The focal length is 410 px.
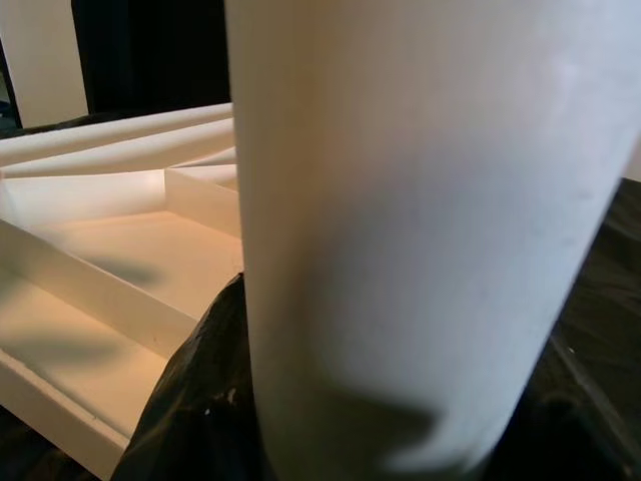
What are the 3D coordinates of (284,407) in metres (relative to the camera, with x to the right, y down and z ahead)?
(-0.005, 0.025, 0.058)

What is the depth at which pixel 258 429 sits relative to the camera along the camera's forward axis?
62 millimetres

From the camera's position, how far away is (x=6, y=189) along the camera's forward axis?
246 millimetres

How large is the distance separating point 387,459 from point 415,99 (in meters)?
0.047

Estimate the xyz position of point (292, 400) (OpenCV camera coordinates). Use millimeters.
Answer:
(-4, 23, 57)

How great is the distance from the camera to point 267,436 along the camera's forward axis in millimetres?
61

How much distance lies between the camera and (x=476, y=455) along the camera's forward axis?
5.8 cm

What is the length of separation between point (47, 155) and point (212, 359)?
31.6cm

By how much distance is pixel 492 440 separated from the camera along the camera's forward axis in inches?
2.28

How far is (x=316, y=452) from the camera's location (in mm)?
58

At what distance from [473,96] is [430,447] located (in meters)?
0.045

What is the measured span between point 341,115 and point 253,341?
3.4 cm

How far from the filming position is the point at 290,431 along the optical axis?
2.31 inches

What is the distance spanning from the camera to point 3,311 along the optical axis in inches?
7.84

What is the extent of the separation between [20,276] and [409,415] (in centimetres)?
24.8

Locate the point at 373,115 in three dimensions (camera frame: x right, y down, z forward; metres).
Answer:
(0.006, -0.013, 0.045)

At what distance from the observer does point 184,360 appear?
0.062 meters

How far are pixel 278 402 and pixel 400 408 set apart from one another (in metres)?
0.017
